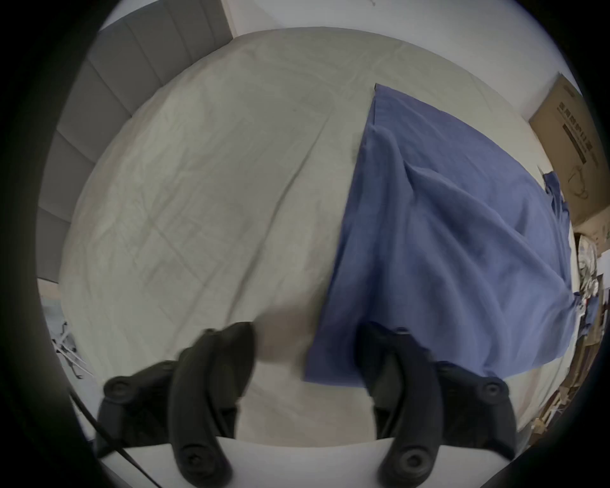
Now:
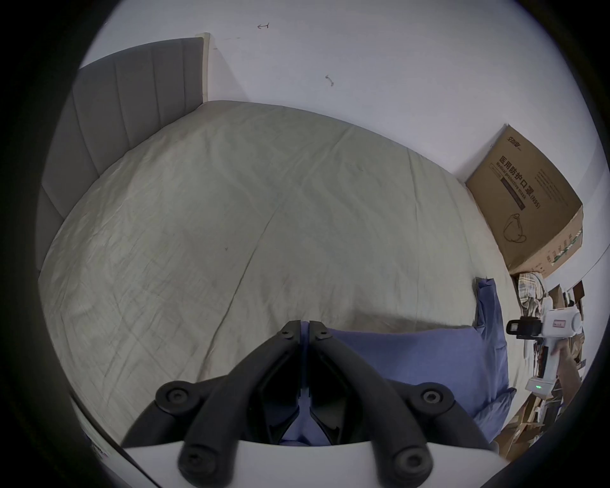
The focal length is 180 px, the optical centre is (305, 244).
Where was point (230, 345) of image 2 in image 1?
[304, 215]
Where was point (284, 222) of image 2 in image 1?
[362, 91]
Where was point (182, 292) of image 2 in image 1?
[232, 158]
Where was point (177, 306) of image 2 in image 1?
[223, 175]
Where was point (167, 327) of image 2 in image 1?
[206, 205]
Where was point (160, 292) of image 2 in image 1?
[201, 166]
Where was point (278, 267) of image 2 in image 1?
[366, 125]
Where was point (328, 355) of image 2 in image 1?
on the gripper
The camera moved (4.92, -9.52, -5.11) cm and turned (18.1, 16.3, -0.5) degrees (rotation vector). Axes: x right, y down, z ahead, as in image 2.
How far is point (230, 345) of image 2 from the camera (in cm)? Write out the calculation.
Match in image 1: (304, 215)
Lens distortion: too large to triangulate
Estimated depth ≈ 17.1 cm
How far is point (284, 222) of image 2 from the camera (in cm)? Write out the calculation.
Match in image 1: (362, 91)
Lens distortion: too large to triangulate
Estimated depth ≈ 28.2 cm
